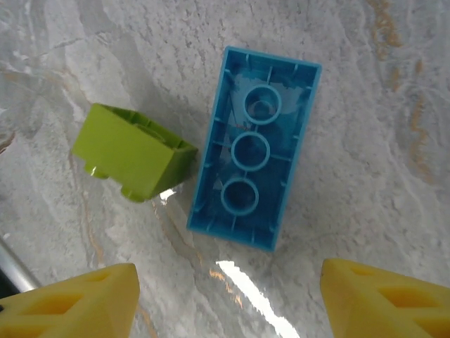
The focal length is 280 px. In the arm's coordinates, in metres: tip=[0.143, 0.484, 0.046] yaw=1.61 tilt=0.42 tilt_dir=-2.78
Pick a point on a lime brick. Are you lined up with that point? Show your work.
Lime brick: at (133, 151)
Where the gripper would land: (237, 248)
Offset right in the image ≈ -0.028 m
Offset up in the image ≈ 0.042 m
Image right, in the arm's axes = (cos(yaw), sin(yaw)) = (cos(1.61), sin(1.61)) = (-0.039, 0.999)
Image up, in the arm's axes = (-sin(yaw), cos(yaw)) = (-0.999, -0.039)
Move = offset right × image right + offset up × image up = -0.028 × (-0.039, 0.999) + 0.042 × (-0.999, -0.039) = (-0.041, -0.030) m
New position = tip + move = (0.143, 0.484) + (-0.041, -0.030) = (0.102, 0.454) m
Length of the move = √((-0.041)² + (-0.030)²) = 0.051 m
Lined up (within 0.02 m)? 0.051 ≥ 0.02, so no
